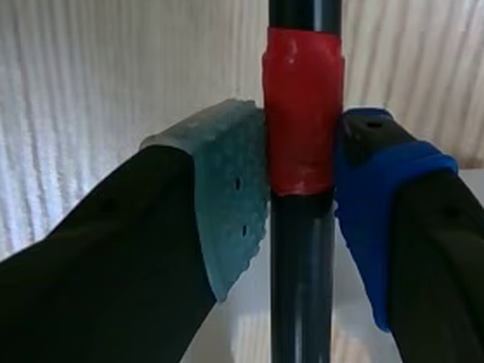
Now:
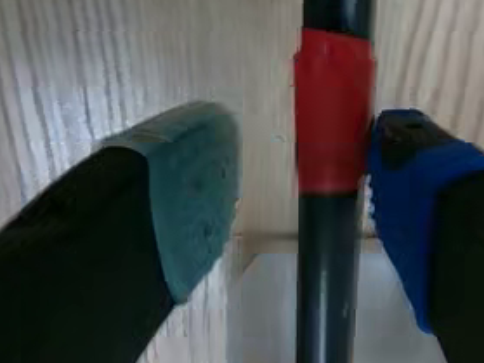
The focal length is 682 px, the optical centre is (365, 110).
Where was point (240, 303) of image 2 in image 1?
hidden
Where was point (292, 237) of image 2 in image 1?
hidden
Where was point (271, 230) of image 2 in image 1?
hidden
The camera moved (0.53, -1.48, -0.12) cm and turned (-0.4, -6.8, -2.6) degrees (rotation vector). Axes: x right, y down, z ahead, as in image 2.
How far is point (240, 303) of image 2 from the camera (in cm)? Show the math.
Match in image 1: hidden, so can't triangulate
Estimated depth ≈ 16.6 cm
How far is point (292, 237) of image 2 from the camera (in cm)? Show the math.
Match in image 1: hidden, so can't triangulate
Estimated depth ≈ 17.3 cm
